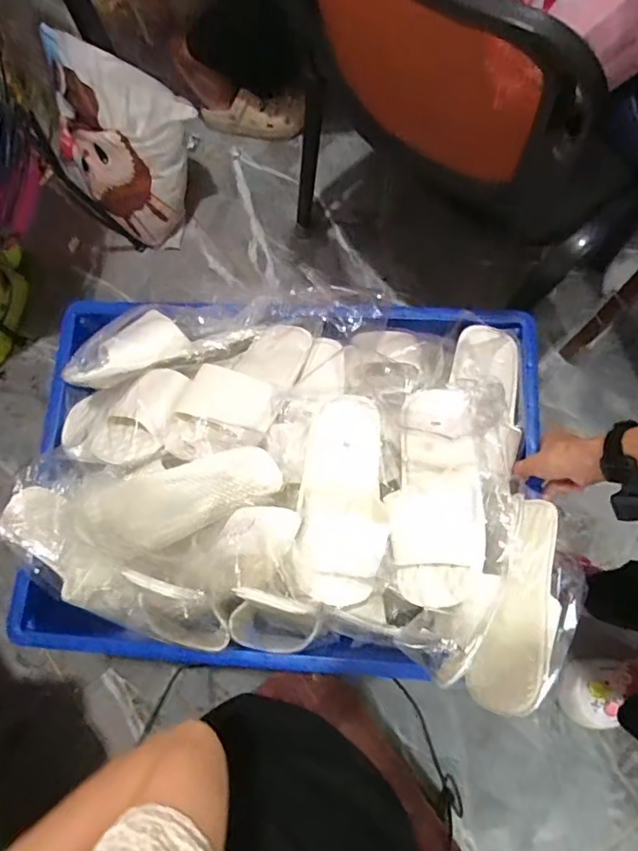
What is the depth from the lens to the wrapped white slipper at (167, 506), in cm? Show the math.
Edge pixels: (86, 530), (280, 470)
Actual size across the view ≈ 22.5 cm
Size in pixels = sqrt((280 - 86)^2 + (530 - 470)^2) = 203 px
Focal length ≈ 520 px
Distance from the camera = focal length * actual size / size in pixels = 520 * 22.5 / 203 = 57.6 cm
